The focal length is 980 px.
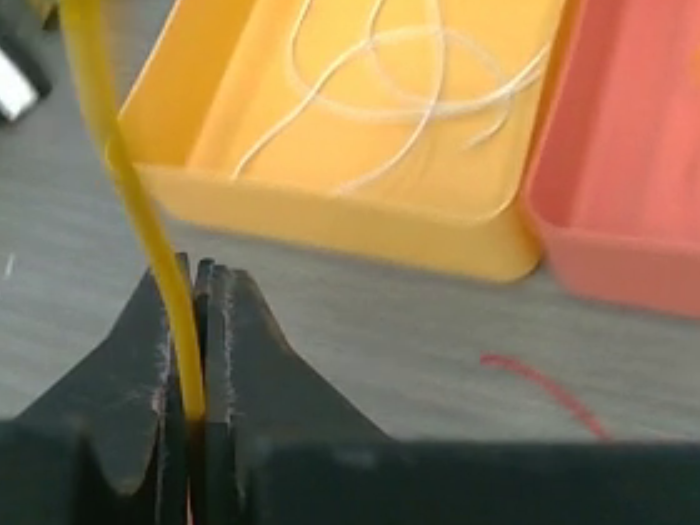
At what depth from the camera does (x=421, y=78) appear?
448 mm

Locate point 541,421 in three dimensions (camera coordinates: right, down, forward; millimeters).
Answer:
(67, 56, 369)

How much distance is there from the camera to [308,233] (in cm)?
41.3

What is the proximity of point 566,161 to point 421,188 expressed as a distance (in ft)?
0.227

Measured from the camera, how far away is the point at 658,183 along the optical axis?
1.280 feet

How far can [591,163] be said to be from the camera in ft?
1.317

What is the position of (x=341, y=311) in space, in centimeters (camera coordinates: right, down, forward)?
(-0.5, 2.0, 41.4)

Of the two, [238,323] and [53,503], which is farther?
[238,323]

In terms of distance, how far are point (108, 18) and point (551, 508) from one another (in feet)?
1.801

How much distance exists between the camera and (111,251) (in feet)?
1.539

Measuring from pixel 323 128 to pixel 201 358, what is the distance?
357 millimetres

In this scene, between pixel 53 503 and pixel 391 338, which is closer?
pixel 53 503

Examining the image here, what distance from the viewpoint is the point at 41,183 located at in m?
0.504

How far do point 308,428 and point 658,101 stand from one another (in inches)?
13.83

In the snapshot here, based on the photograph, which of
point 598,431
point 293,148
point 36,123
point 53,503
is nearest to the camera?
point 53,503

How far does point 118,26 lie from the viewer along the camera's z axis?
0.537 metres

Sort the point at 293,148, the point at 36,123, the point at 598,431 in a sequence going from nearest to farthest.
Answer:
the point at 598,431 → the point at 293,148 → the point at 36,123

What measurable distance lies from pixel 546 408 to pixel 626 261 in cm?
6.7

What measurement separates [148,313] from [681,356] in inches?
11.09

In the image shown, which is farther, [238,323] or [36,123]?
[36,123]

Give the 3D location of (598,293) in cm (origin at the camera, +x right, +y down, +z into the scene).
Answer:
(8.9, 1.0, 37.0)

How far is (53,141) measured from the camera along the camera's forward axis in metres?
0.514

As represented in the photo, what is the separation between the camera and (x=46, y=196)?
0.500 metres
